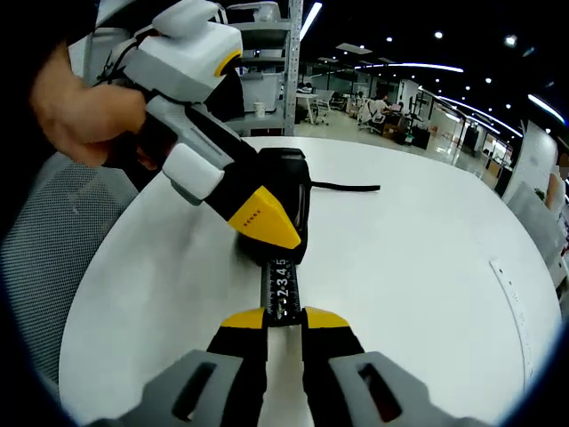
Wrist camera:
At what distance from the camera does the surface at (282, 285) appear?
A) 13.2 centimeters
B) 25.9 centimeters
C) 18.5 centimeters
A
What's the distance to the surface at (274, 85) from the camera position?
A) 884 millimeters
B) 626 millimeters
A
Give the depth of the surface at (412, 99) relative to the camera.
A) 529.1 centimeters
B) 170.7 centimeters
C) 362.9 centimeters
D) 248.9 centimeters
C
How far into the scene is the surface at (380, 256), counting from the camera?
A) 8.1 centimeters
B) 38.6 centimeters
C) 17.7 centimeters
C
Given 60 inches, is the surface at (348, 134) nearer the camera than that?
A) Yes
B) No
B
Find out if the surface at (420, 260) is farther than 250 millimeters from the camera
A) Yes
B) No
B
